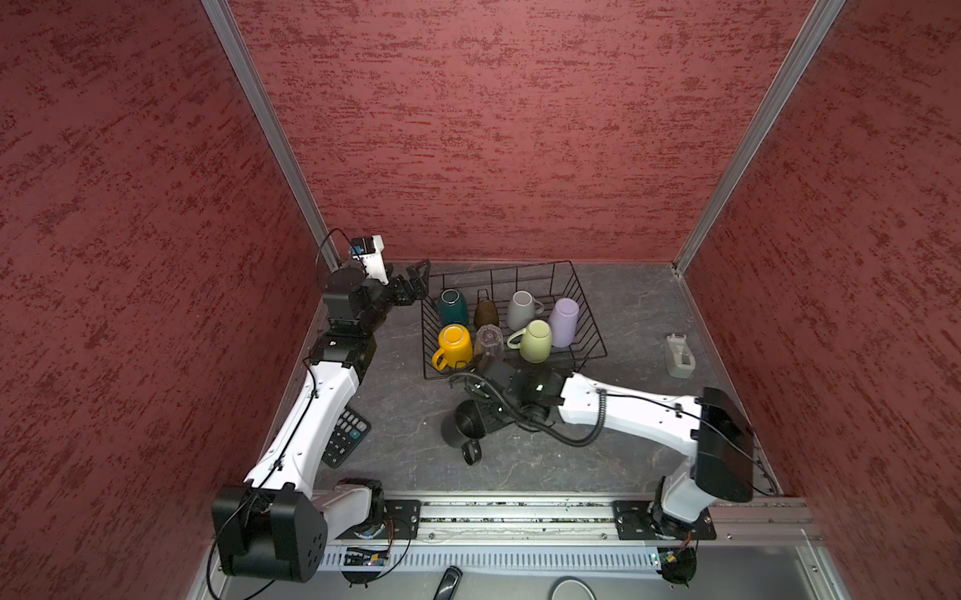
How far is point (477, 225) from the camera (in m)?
1.152
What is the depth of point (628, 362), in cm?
100.6
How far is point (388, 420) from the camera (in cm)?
89.0
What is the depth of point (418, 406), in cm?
91.7
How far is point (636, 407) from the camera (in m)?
0.486
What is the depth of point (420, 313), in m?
0.961
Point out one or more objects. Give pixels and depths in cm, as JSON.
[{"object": "teal green cup", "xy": [452, 306], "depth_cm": 95.1}]
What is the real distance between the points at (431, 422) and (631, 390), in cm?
54.5
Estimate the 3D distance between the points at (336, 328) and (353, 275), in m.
0.090
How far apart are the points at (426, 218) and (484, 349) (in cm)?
47.0
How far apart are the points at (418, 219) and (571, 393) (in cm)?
79.0
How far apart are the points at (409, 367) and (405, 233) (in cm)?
44.3
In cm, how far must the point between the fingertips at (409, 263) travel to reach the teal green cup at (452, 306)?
22.4
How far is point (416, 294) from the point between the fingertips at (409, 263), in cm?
9.6
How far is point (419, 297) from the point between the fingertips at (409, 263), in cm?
10.0
